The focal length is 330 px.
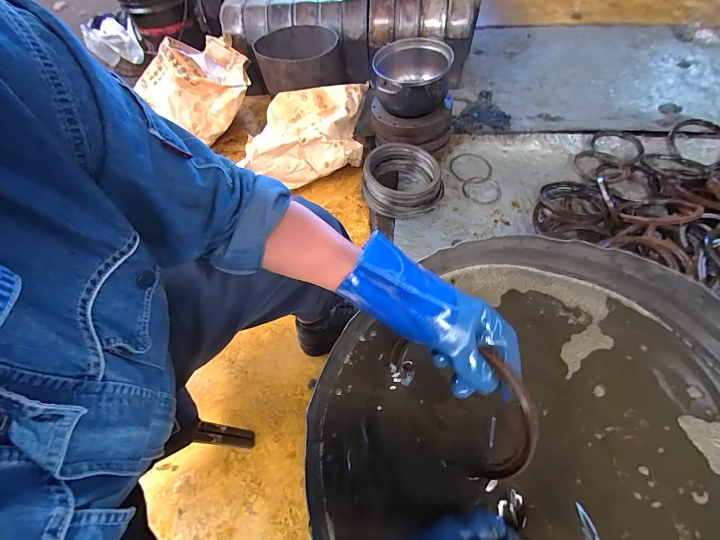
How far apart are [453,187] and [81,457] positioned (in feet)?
3.241

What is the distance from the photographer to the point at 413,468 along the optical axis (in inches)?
16.33

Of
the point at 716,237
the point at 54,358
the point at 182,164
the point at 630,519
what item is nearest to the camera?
the point at 54,358

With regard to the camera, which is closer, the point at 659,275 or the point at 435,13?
the point at 659,275

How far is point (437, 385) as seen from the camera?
18.38 inches

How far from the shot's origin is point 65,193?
0.205 meters

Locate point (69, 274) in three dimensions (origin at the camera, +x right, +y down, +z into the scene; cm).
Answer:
(-19.9, 0.3, 22.6)

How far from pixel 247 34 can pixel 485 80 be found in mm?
948

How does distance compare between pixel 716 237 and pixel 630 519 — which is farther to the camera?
pixel 716 237

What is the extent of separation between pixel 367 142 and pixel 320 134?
237 millimetres

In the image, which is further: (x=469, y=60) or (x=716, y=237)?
(x=469, y=60)

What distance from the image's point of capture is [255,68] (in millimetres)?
1305

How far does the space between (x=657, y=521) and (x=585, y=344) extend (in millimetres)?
208

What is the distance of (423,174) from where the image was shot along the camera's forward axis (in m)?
0.991

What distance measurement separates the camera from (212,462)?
69.2 cm

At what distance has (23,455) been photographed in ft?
0.602

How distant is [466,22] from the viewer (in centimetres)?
113.6

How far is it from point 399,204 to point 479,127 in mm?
478

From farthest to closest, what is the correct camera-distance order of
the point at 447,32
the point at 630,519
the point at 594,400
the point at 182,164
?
the point at 447,32 → the point at 594,400 → the point at 630,519 → the point at 182,164

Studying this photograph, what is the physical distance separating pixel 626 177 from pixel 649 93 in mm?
540

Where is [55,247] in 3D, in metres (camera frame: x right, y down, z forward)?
(-0.194, -0.014, 0.210)

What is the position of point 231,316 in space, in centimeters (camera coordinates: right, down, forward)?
(-17.2, 6.2, 44.2)

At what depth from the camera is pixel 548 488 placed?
0.395 m
